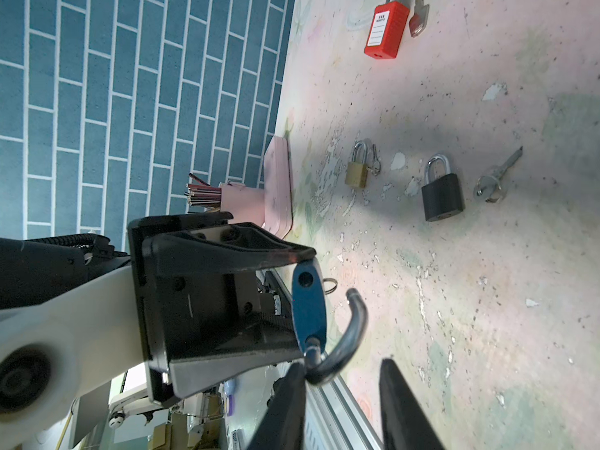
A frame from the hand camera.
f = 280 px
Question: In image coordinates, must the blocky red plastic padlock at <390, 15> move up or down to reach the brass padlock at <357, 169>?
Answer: down

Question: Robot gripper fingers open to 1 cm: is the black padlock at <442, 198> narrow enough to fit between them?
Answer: no

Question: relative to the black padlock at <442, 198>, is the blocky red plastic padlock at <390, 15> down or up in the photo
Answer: up

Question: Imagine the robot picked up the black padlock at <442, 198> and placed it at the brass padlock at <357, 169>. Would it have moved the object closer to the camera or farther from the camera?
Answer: farther

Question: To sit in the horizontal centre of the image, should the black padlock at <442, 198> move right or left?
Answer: left

